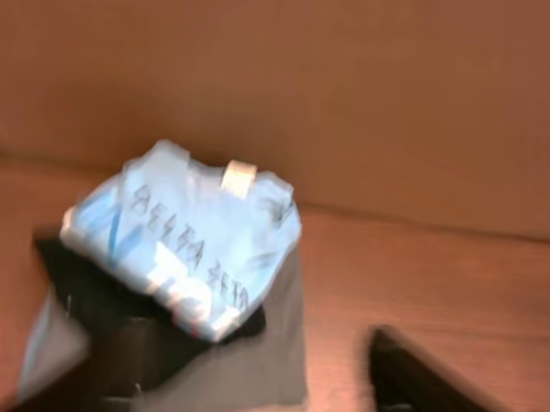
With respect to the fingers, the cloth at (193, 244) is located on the left.
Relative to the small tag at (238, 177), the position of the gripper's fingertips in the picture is lower.
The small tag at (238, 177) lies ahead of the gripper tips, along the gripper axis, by 28.9 centimetres.
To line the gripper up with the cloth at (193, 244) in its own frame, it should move 6.0 centimetres left and 10.8 centimetres down.
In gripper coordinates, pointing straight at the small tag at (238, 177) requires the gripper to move down.
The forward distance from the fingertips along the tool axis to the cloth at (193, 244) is 22.0 centimetres.
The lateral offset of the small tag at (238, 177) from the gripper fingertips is 2.1 centimetres left.
